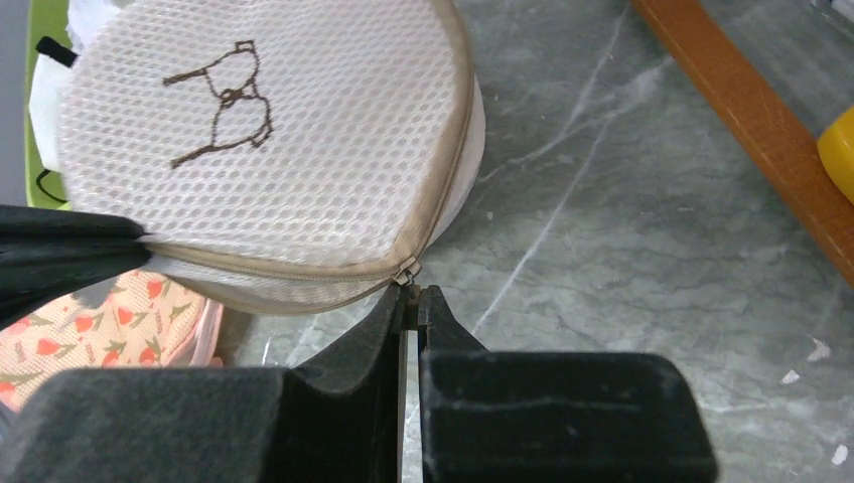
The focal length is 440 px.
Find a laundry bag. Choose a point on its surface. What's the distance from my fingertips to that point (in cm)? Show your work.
Where the fingertips would meet: at (417, 294), depth ≈ 14.9 cm
Laundry bag: at (271, 120), depth ≈ 15.2 cm
Ahead = object depth - fingertip depth = 15.2 - 14.9 = 0.3 cm
Right of the fingertips ≈ -5.1 cm
Down from the fingertips ≈ -6.0 cm
Distance = √(ahead² + right² + down²) = √(0.3² + (-5.1)² + (-6.0)²) = 7.9 cm
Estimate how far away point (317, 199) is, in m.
0.140
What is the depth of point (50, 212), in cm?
11.9
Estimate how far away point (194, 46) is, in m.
0.171
